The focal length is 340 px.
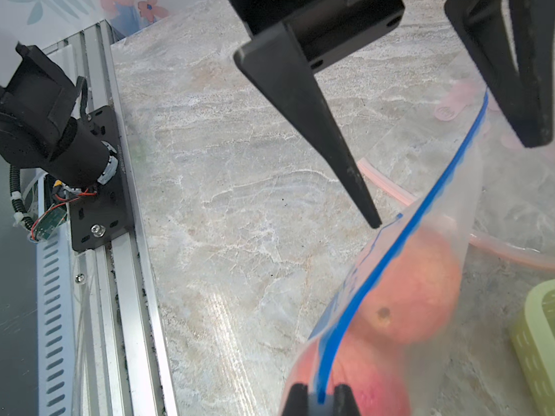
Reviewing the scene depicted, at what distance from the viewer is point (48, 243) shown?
43.6 cm

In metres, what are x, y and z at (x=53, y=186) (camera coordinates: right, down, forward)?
(-0.272, -0.024, 0.462)

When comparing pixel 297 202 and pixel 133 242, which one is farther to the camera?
pixel 133 242

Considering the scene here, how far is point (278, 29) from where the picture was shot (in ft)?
0.353

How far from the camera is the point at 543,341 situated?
0.565 ft

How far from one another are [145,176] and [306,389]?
400 mm

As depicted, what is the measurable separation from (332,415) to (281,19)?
0.396 ft

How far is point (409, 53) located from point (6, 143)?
1.425ft

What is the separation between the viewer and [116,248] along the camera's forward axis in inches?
16.06

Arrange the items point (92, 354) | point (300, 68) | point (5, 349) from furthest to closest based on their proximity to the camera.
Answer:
point (5, 349) > point (92, 354) > point (300, 68)

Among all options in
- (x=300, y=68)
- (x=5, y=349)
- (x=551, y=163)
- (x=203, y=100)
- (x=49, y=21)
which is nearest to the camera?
(x=300, y=68)

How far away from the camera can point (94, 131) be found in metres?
0.493

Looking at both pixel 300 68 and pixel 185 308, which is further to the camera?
pixel 185 308

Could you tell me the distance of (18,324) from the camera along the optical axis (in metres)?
0.398

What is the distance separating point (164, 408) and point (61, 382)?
0.114 meters

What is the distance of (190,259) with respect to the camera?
14.59 inches

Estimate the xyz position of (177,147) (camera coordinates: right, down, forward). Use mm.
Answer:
(-122, -71, 449)

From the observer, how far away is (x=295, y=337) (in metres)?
0.300

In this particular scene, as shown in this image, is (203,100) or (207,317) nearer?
(207,317)

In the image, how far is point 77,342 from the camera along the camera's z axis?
36.3cm

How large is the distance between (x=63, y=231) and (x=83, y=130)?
0.114 m

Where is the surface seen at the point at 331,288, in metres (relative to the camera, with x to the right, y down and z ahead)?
(0.052, 0.070, 0.308)

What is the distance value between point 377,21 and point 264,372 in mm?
265
